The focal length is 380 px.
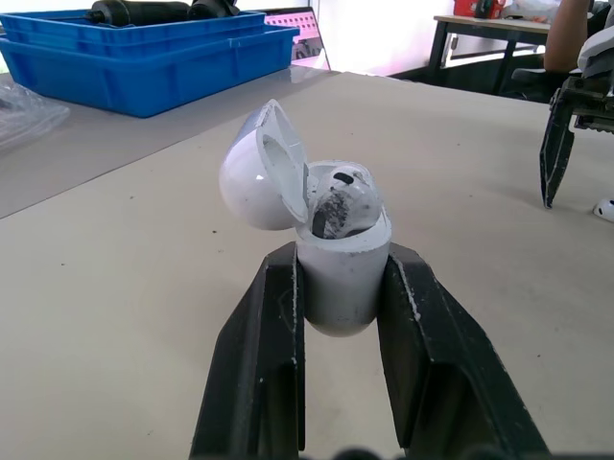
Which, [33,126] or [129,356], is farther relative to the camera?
[33,126]

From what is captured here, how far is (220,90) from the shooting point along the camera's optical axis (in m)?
0.492

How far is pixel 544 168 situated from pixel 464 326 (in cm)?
24.5

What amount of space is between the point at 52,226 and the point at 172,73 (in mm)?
245

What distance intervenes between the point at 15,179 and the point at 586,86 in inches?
15.54

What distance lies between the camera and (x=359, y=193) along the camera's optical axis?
2.92 inches

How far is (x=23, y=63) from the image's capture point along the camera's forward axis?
416 millimetres

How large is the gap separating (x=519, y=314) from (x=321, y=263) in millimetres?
148

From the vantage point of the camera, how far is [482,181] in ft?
0.976

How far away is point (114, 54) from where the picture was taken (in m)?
0.365

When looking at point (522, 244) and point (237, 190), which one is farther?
point (522, 244)

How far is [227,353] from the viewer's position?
0.209 feet

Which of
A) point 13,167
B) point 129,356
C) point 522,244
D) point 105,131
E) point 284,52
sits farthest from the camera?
point 284,52

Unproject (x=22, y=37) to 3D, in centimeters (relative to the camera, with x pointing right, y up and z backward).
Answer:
(-30.9, 20.7, -40.0)

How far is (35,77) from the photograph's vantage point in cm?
42.0

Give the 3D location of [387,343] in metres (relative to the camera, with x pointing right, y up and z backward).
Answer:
(0.016, -0.024, -0.078)

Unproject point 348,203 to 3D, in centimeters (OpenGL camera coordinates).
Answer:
(0.8, 0.5, -7.5)

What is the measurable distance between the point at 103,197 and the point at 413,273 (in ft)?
0.788

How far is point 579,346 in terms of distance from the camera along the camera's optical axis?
0.541ft

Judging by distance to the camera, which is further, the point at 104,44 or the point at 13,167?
the point at 104,44

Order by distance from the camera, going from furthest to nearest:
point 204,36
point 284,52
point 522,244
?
point 284,52, point 204,36, point 522,244

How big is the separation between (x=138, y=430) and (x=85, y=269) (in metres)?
0.098

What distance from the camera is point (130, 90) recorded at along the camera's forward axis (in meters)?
0.372
